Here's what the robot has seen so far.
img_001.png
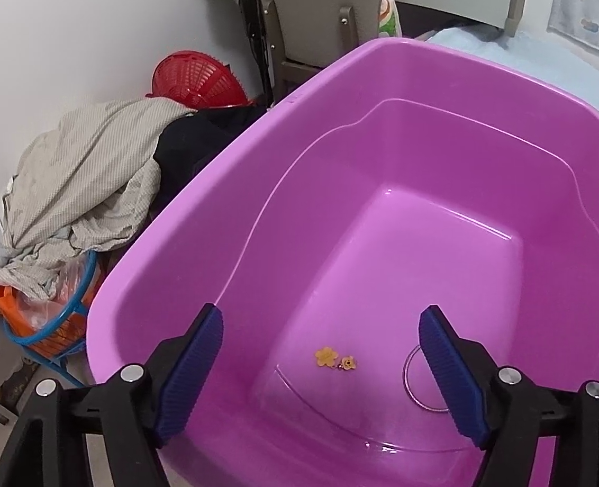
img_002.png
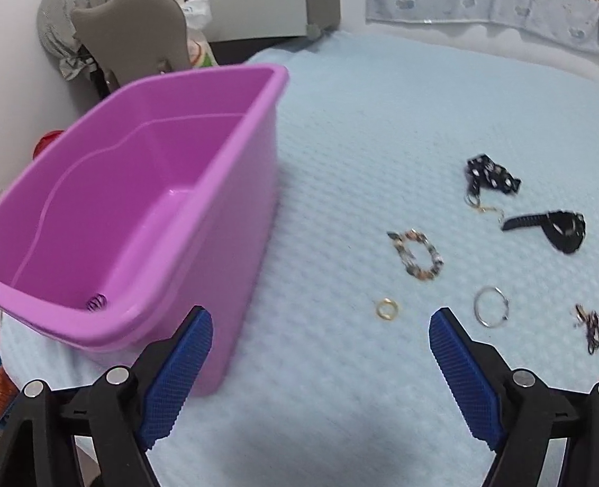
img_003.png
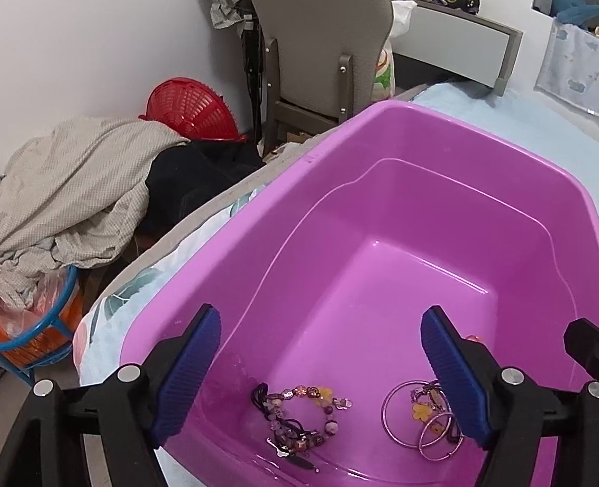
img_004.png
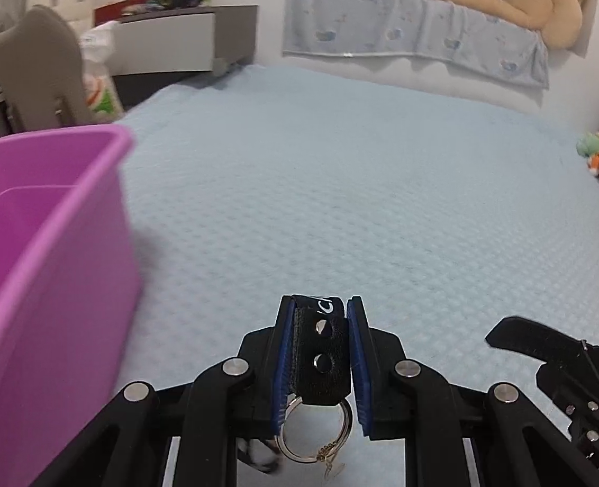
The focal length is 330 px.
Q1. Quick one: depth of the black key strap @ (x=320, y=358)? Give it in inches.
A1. 4.1 in

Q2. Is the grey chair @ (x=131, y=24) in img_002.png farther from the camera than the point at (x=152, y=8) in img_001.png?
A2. no

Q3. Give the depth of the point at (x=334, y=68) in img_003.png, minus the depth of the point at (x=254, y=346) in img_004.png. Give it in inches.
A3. 27.0 in

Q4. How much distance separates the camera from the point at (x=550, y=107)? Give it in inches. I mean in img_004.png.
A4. 41.9 in

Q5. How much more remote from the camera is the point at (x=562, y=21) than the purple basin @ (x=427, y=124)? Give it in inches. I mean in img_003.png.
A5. 15.1 in

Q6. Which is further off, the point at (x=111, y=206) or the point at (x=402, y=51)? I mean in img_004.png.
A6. the point at (x=402, y=51)

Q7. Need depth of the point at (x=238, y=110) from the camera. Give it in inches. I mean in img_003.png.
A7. 54.8 in

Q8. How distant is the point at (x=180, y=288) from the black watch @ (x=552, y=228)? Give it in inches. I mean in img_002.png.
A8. 17.9 in

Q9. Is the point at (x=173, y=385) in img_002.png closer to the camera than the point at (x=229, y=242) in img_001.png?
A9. yes

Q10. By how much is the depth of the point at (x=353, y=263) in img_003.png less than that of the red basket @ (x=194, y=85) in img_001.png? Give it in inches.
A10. 18.4 in

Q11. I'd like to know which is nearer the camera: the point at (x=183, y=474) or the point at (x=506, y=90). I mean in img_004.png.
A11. the point at (x=183, y=474)

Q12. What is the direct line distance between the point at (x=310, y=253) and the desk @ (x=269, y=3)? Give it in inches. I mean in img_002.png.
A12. 35.9 in

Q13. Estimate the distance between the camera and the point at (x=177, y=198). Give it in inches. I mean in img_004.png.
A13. 19.3 in

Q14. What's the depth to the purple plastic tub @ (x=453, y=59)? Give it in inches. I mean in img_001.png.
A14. 9.7 in

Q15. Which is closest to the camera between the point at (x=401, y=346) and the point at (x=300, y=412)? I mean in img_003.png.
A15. the point at (x=300, y=412)

